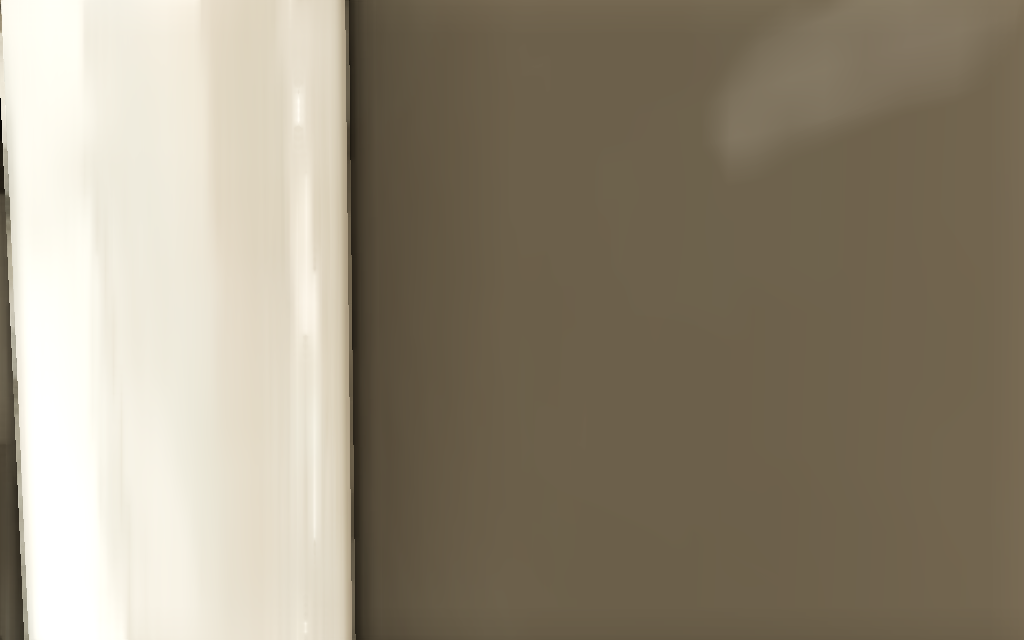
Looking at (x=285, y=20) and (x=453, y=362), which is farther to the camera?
(x=285, y=20)

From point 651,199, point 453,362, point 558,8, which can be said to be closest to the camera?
point 651,199

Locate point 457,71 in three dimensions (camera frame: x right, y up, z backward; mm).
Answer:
(-14, 63, -203)

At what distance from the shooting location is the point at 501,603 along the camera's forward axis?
0.185 m

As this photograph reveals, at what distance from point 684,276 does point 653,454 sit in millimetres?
29

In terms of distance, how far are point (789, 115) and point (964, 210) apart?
0.088ft

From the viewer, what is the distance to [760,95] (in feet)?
0.328

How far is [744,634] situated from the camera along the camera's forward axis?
0.347ft

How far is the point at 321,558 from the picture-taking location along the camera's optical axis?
1.085 ft

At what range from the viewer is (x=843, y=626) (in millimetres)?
90

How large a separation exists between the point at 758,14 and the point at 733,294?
0.035 metres

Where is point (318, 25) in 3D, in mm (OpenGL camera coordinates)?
(-76, 116, -315)

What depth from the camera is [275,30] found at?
309mm

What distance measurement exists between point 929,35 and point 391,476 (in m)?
0.228

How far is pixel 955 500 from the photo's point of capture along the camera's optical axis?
77 millimetres

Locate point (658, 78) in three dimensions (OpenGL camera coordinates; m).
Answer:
(0.022, 0.036, -0.121)

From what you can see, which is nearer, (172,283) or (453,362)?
(453,362)

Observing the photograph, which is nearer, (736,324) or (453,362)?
(736,324)

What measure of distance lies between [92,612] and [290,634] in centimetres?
7.5

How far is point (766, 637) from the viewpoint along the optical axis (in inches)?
4.00

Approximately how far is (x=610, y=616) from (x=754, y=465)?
5.0cm

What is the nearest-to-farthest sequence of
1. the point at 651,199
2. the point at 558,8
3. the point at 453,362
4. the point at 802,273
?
the point at 802,273, the point at 651,199, the point at 558,8, the point at 453,362

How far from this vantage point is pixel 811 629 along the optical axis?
9.4cm
